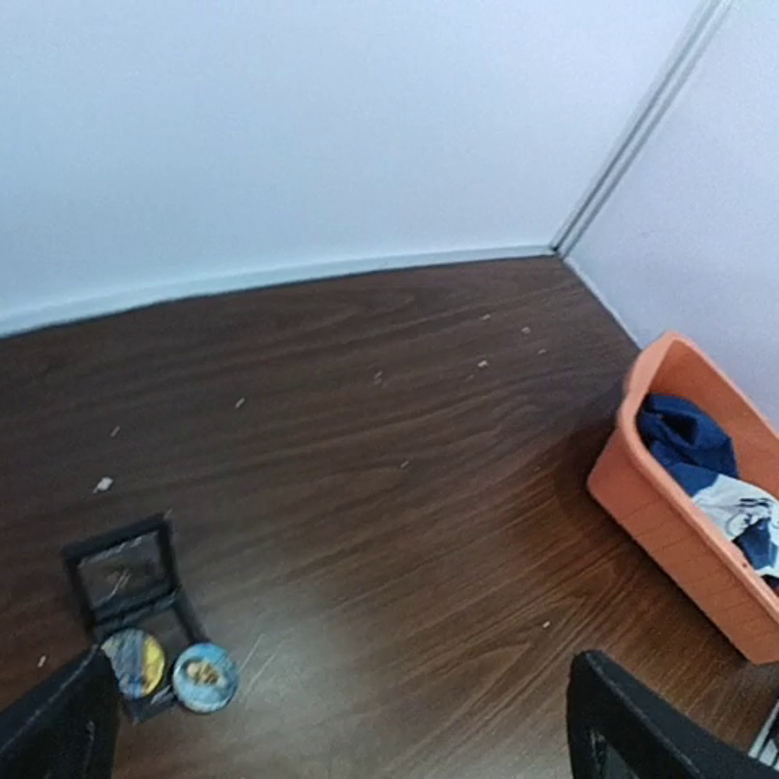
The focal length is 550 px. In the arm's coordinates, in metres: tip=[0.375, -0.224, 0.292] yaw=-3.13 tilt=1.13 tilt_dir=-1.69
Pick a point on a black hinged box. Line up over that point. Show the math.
Black hinged box: pixel (122, 568)
Where the gripper would land: (226, 750)
Gap right in the picture ≈ -0.079 m
Gap up in the picture ≈ 0.102 m
Picture right, in the arm's axes = (cos(yaw), sin(yaw)) = (cos(-3.13), sin(-3.13)) = (-1.000, -0.012)
Picture up, in the arm's axes = (-sin(yaw), cos(yaw)) = (0.012, -1.000)
Move = gap right × picture right + gap up × picture up = -0.079 × (-1.000, -0.012) + 0.102 × (0.012, -1.000) = (0.080, -0.101) m
Goal = tip + move = (0.375, -0.224) + (0.080, -0.101) = (0.455, -0.325) m
Distance to move = √(0.080² + (-0.101)²) = 0.129 m
Lined up before moving (within 0.02 m)? 0.129 ≥ 0.02, so no
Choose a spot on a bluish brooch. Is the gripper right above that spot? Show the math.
Bluish brooch: pixel (203, 675)
Where the gripper would land: (226, 750)
Gap right in the picture ≈ -0.019 m
Gap up in the picture ≈ 0.047 m
Picture right, in the arm's axes = (cos(yaw), sin(yaw)) = (cos(-3.13), sin(-3.13)) = (-1.000, -0.012)
Picture up, in the arm's axes = (-sin(yaw), cos(yaw)) = (0.012, -1.000)
Move = gap right × picture right + gap up × picture up = -0.019 × (-1.000, -0.012) + 0.047 × (0.012, -1.000) = (0.020, -0.047) m
Goal = tip + move = (0.375, -0.224) + (0.020, -0.047) = (0.395, -0.271) m
Distance to move = √(0.020² + (-0.047)²) = 0.051 m
Lined up (within 0.02 m)? 0.051 ≥ 0.02, so no
